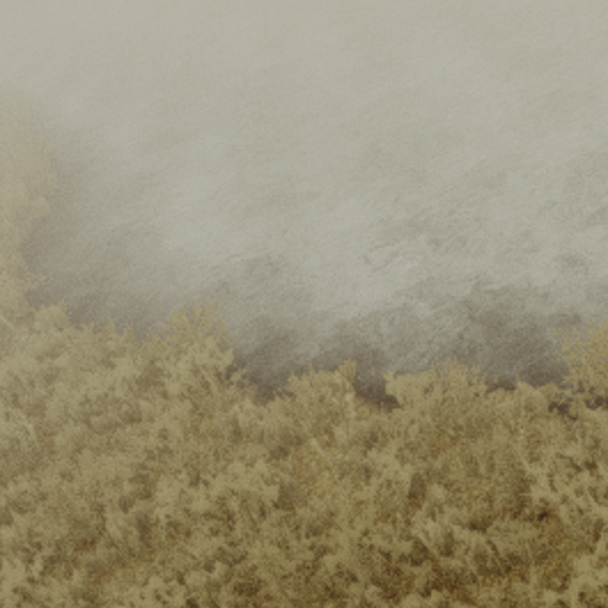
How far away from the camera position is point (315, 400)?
6.09 meters

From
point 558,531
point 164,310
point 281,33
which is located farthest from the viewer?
point 281,33

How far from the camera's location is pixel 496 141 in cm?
1034

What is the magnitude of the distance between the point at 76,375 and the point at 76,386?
0.12 meters

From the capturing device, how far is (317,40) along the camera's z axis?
724 inches

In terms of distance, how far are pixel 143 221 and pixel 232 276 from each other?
3.11 metres

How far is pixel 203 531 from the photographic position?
17.4ft

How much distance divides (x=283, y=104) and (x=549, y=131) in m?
6.34

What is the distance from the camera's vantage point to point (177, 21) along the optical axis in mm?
26552

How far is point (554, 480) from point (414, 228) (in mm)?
4926

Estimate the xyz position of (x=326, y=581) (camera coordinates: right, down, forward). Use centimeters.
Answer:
(17, 181, 470)

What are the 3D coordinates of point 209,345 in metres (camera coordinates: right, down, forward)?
(-0.81, 0.39, 6.88)

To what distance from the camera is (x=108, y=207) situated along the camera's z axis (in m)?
12.9

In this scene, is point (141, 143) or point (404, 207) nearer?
point (404, 207)

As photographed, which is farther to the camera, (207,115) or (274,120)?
(207,115)

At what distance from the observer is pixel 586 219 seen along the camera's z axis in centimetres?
783

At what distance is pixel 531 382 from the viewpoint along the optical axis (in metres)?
5.89

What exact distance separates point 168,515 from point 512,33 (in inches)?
467

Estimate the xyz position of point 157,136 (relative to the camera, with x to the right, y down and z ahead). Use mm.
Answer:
(-2825, -3335, 15583)

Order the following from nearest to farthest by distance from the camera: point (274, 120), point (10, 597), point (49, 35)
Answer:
1. point (10, 597)
2. point (274, 120)
3. point (49, 35)

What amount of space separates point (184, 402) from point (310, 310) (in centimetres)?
193

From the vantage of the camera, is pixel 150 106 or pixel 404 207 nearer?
pixel 404 207

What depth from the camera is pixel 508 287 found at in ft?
23.6
